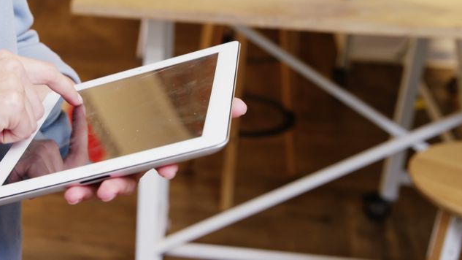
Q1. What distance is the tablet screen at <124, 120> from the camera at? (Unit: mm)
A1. Approximately 855mm.

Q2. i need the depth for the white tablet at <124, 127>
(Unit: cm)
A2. Roughly 84.3cm from the viewpoint.

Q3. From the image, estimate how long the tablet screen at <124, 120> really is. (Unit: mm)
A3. I make the tablet screen at <124, 120> about 194mm.

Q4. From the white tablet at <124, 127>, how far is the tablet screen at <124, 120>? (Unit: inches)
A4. They're about 0.5in apart.

